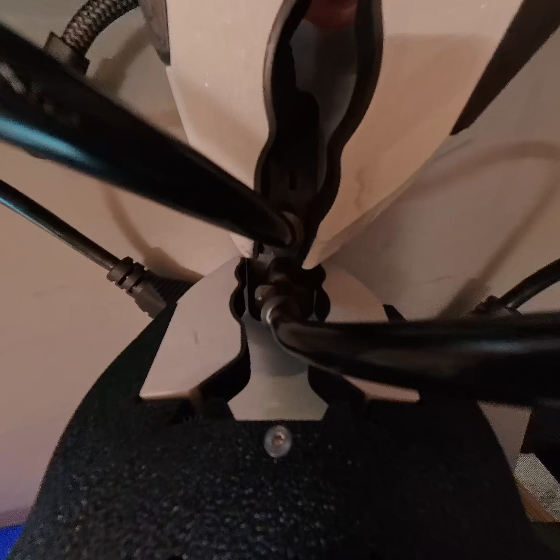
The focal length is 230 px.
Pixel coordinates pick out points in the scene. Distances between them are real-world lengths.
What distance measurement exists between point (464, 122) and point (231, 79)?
2.19 inches

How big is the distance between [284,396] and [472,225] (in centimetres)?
17.2

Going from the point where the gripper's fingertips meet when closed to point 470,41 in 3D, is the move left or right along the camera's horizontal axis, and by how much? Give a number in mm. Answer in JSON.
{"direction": "right", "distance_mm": 39}

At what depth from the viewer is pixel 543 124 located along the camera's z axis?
13.6 centimetres

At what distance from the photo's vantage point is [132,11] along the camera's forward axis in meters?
0.126

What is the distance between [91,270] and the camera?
0.512ft

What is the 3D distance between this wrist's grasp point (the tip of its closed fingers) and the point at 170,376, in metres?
0.091

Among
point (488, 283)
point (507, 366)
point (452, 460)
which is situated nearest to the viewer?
point (507, 366)

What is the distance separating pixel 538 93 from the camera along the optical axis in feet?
0.437

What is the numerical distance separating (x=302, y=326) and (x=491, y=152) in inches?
6.69

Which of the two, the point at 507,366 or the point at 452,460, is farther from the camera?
the point at 452,460

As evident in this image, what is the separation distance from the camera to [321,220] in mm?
72

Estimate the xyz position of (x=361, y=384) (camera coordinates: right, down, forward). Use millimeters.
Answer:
(22, 28, 63)

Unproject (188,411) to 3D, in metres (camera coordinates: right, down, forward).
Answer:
(-0.024, 0.035, 0.062)

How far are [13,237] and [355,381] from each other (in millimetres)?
218

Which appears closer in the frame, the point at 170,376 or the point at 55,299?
the point at 170,376

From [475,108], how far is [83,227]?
19.6cm

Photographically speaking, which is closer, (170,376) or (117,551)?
(117,551)

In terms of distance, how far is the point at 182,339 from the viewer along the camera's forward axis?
0.077 metres

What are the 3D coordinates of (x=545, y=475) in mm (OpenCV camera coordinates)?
(1234, 909, 1092)

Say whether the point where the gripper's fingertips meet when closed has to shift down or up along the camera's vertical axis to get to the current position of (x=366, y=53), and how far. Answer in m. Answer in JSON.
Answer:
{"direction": "up", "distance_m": 0.042}

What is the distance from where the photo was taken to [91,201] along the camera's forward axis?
0.147 meters

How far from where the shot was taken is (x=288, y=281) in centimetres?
9.9

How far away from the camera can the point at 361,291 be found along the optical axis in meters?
0.099

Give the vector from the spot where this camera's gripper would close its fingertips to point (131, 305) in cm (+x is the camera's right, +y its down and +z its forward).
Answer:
(-10.1, 2.8, 1.8)

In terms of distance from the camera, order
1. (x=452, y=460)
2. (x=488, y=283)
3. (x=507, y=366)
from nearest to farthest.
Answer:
(x=507, y=366) < (x=452, y=460) < (x=488, y=283)
